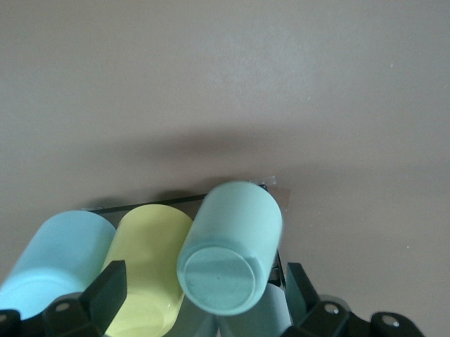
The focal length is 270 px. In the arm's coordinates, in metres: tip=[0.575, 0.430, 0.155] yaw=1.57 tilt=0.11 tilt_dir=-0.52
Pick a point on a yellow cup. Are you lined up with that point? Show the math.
Yellow cup: at (148, 266)
Spot straight below the gripper: (210, 259)
Offset right in the picture: about -0.044 m
Offset up in the picture: about -0.011 m
Picture right, in the arm's axes = (cos(yaw), sin(yaw)) = (cos(1.57), sin(1.57)) = (0.001, 1.000)
Picture up, in the arm's axes = (-sin(yaw), cos(yaw)) = (-1.000, 0.001)
Move = offset right * picture right + offset up * picture up = -0.044 * (0.001, 1.000) + (-0.011) * (-1.000, 0.001) = (0.011, -0.044) m
Target = tip + move = (0.575, 0.430) + (0.011, -0.044) = (0.586, 0.386) m
Distance to move = sqrt(0.011^2 + (-0.044)^2) = 0.045 m
Lined up (within 0.02 m)? 0.045 >= 0.02, so no
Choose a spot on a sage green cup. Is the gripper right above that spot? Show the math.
Sage green cup: at (232, 246)
Spot straight below the gripper: (210, 259)
Offset right in the picture: about 0.014 m
Offset up in the picture: about 0.009 m
Picture right, in the arm's axes = (cos(yaw), sin(yaw)) = (cos(1.57), sin(1.57)) = (0.001, 1.000)
Picture up, in the arm's axes = (-sin(yaw), cos(yaw)) = (-1.000, 0.001)
Move = offset right * picture right + offset up * picture up = 0.014 * (0.001, 1.000) + 0.009 * (-1.000, 0.001) = (-0.009, 0.014) m
Target = tip + move = (0.575, 0.430) + (-0.009, 0.014) = (0.566, 0.444) m
Distance to move = sqrt((-0.009)^2 + 0.014^2) = 0.017 m
Lined up (within 0.02 m)? 0.017 < 0.02, so yes
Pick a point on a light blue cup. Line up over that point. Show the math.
Light blue cup: at (56, 253)
Spot straight below the gripper: (210, 259)
Offset right in the picture: about -0.112 m
Offset up in the picture: about -0.005 m (as if seen from straight overhead; perspective puts the point's pixel above the landing spot)
Picture right, in the arm's axes = (cos(yaw), sin(yaw)) = (cos(1.57), sin(1.57)) = (0.001, 1.000)
Picture up, in the arm's axes = (-sin(yaw), cos(yaw)) = (-1.000, 0.001)
Move = offset right * picture right + offset up * picture up = -0.112 * (0.001, 1.000) + (-0.005) * (-1.000, 0.001) = (0.005, -0.112) m
Target = tip + move = (0.575, 0.430) + (0.005, -0.112) = (0.580, 0.318) m
Distance to move = sqrt(0.005^2 + (-0.112)^2) = 0.112 m
Lined up before moving (within 0.02 m)? 0.112 >= 0.02, so no
